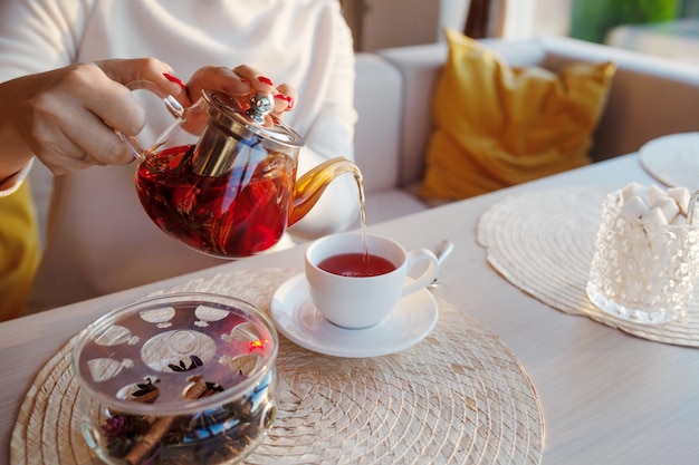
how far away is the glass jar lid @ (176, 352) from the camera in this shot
30.4 in
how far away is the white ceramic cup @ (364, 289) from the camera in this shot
32.6 in
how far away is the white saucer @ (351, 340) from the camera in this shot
33.2 in
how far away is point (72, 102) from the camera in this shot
30.3 in
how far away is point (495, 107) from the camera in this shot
75.5 in
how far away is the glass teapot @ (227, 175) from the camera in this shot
29.7 in
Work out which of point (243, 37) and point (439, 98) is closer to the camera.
point (243, 37)
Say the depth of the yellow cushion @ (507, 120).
75.6 in
